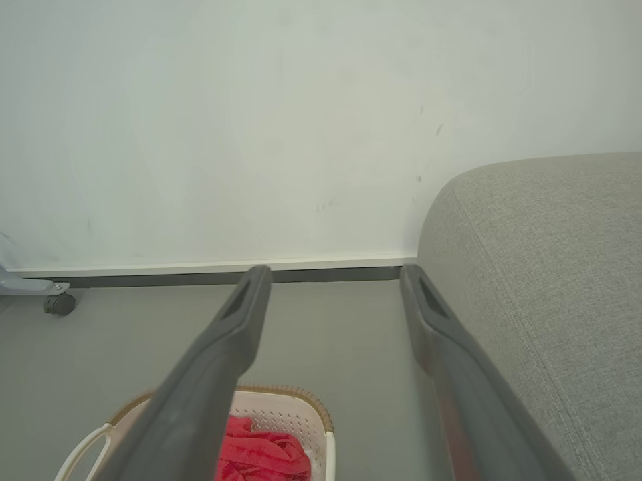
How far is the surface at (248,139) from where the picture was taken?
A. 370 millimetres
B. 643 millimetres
B.
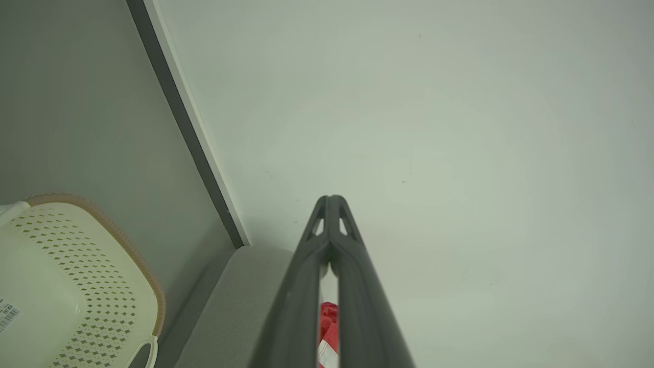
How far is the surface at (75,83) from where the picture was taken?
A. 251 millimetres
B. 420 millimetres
B.
